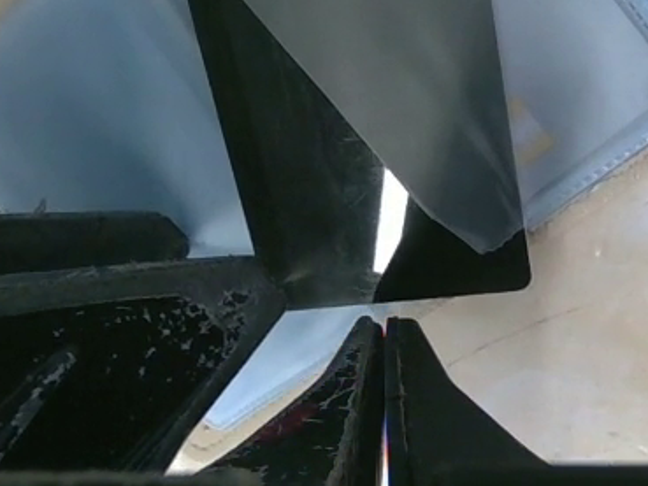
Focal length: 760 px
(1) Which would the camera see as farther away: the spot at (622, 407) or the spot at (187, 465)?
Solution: the spot at (187, 465)
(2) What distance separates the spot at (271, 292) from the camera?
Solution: approx. 5 inches
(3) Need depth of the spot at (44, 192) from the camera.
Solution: approx. 7 inches
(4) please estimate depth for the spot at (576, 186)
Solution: approx. 6 inches
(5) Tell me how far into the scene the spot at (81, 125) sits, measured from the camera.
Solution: approx. 7 inches
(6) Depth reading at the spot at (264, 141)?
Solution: approx. 6 inches
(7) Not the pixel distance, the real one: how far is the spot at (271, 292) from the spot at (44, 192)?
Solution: approx. 3 inches
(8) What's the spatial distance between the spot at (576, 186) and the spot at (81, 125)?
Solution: approx. 4 inches
